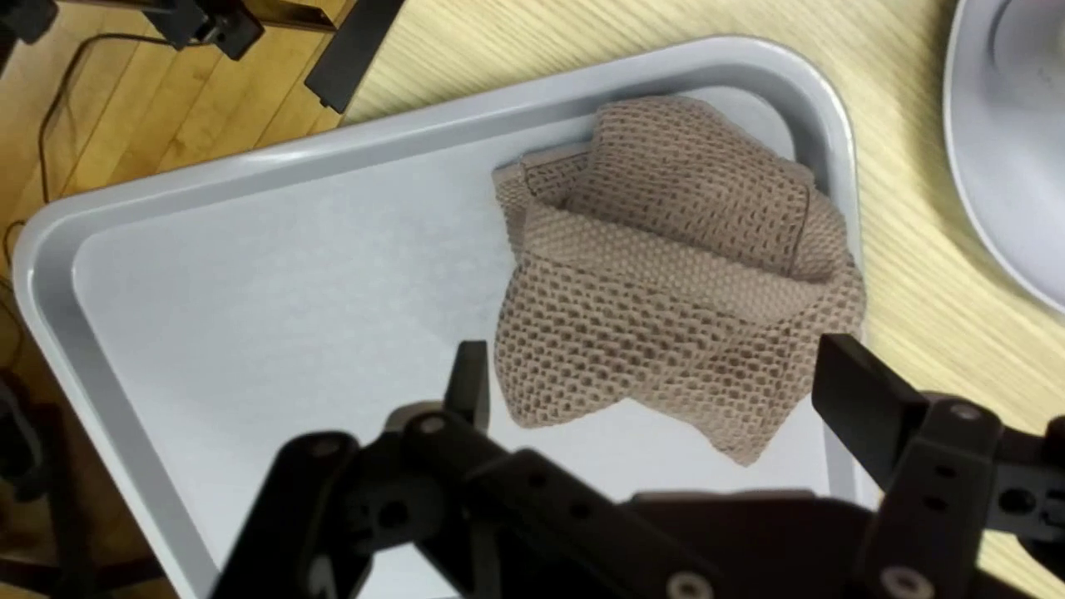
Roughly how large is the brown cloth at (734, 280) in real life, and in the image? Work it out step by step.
True size ≈ 12.8 cm
Edges: (510, 282), (860, 279)
Apparent size = √((860 − 510)² + (282 − 279)²) = 350 px
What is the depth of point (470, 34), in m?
0.267
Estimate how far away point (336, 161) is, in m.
0.278
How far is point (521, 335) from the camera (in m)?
0.213
